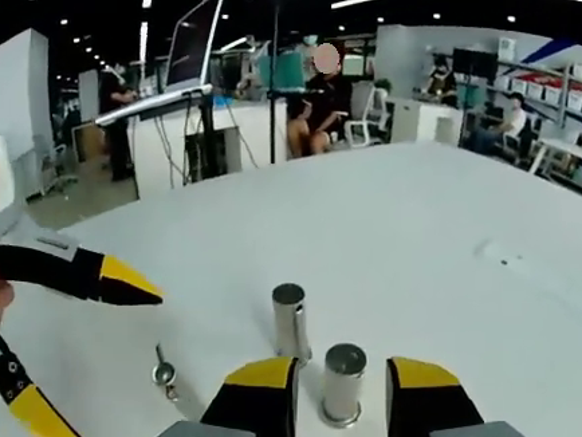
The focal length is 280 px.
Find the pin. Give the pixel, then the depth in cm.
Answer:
[343, 382], 11.7 cm

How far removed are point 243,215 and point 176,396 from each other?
30.5cm

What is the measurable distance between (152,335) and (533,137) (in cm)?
449.0

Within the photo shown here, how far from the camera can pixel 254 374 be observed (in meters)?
0.091

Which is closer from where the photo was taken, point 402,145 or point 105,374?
point 105,374

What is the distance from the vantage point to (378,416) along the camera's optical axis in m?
0.141

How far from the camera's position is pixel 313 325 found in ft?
0.720

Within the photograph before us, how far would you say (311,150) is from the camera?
2.206m

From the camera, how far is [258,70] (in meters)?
1.717

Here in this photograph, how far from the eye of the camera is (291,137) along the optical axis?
2234mm

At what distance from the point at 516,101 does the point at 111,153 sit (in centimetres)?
561.7

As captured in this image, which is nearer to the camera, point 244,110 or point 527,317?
point 527,317

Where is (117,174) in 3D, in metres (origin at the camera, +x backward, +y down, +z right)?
(-3.164, -0.581, -2.266)

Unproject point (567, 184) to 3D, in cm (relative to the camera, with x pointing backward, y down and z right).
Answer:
(-250.5, -55.7, 377.5)

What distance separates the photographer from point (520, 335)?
17.3 cm

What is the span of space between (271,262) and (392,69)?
607.7 cm

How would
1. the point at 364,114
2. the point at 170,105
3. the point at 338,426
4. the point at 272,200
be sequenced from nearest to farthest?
the point at 338,426 < the point at 272,200 < the point at 170,105 < the point at 364,114

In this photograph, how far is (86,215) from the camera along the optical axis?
7.225 feet
